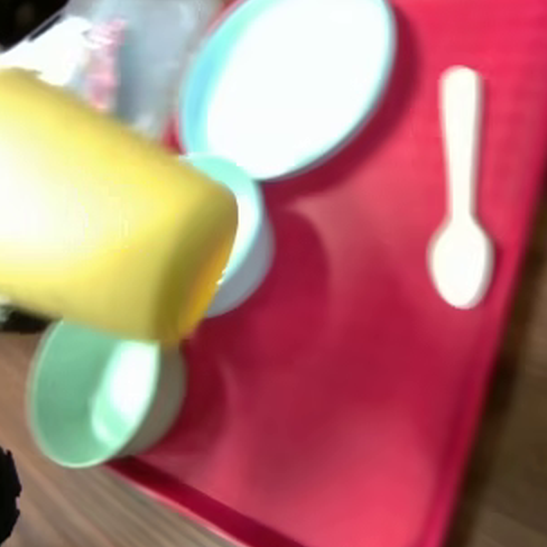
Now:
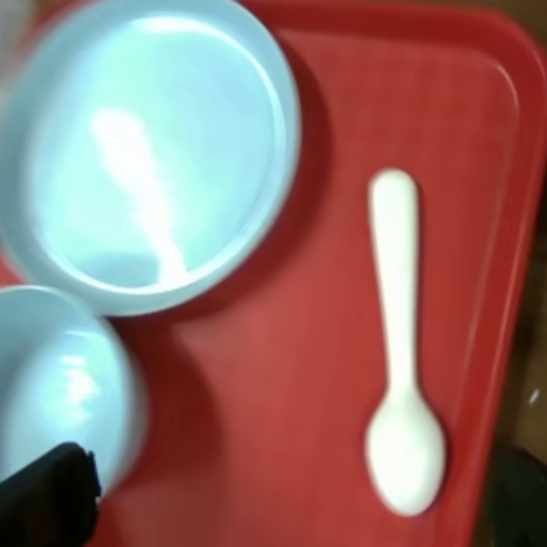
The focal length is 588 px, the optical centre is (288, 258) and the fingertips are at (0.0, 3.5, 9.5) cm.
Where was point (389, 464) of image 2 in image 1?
[447, 269]
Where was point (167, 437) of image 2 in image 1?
[285, 270]
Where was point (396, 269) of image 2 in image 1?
[462, 135]
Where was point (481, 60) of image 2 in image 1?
out of view
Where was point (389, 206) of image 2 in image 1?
[457, 94]
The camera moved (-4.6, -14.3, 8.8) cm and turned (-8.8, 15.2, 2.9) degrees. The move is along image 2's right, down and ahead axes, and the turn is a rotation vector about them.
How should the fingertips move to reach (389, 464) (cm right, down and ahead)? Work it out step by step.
Same point in image 1: (447, 269)
Lens distortion: small
Corrected for the turn = (447, 269) rotated by (8.8, -15.2, -2.9) degrees = (286, 175)
Parallax in y = 175 - 464 = -289 px
Pixels from centre = 175 - 258 = -83 px
Depth = (focal length · move down - pixels from centre · move ahead) / parallax = (588 · (-14.3) - (-83) · 8.8) / (-289) = (-8408.4 - (-730.4)) / (-289) = -7678 / (-289) = 26.6 cm
Right of the camera = (x - centre x) · depth / focal length = (389 - 288) · 26.6 / 588 = 4.6 cm
Down from the camera = (y - centre y) · depth / focal length = (464 - 258) · 26.6 / 588 = 9.3 cm
Offset = (right, down, depth) - fingertips = (4.6, 9.3, 26.6) - (0.0, 3.5, 9.5) = (4.6, 5.8, 17.1) cm
Is that point where the fingertips would close? no
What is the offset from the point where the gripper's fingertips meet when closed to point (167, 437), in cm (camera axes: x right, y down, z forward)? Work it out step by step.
Same point in image 1: (285, 270)
Lens distortion: small
Corrected for the turn = (285, 270) rotated by (8.8, -15.2, -2.9) degrees = (122, 182)
Parallax in y = 182 - 437 = -255 px
Pixels from centre = 182 - 258 = -76 px
Depth = (focal length · move down - pixels from centre · move ahead) / parallax = (588 · (-14.3) - (-76) · 8.8) / (-255) = (-8408.4 - (-668.8)) / (-255) = -7739.6 / (-255) = 30.4 cm
Right of the camera = (x - centre x) · depth / focal length = (167 - 288) · 30.4 / 588 = -6.3 cm
Down from the camera = (y - centre y) · depth / focal length = (437 - 258) · 30.4 / 588 = 9.3 cm
Offset = (right, down, depth) - fingertips = (-6.3, 9.3, 30.4) - (0.0, 3.5, 9.5) = (-6.3, 5.8, 20.9) cm
Is that point where the fingertips would close? no
